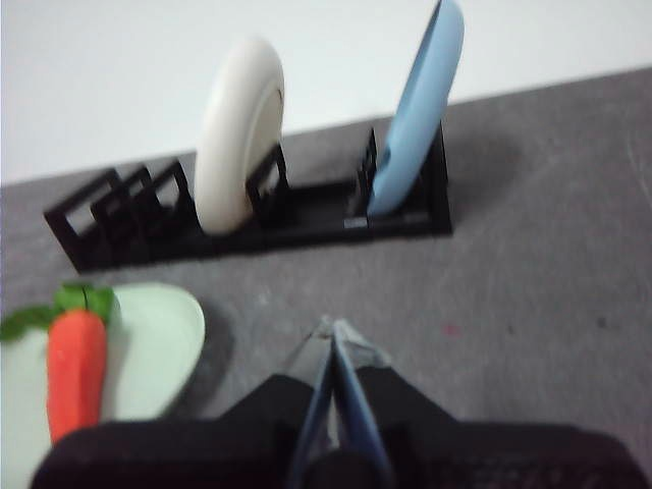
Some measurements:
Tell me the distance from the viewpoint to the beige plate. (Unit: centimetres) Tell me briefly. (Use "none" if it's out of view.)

That's 37.5 cm.

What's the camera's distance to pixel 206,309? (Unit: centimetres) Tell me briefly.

Around 39.5 cm.

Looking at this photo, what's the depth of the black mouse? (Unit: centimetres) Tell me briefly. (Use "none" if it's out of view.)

none

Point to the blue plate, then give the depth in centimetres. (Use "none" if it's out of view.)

418,102, 34.5 cm

